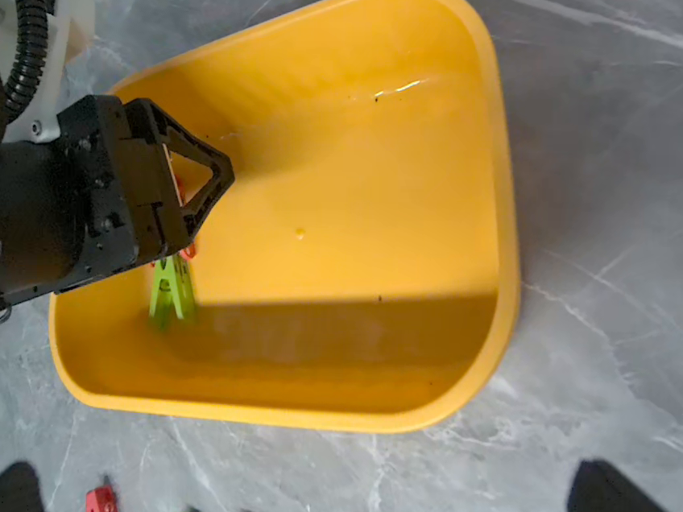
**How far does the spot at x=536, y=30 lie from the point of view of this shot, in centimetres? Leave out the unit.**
25.5

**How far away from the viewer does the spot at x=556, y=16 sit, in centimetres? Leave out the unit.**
25.2

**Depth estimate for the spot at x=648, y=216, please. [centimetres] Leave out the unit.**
22.6

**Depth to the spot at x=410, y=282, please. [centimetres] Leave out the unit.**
26.3

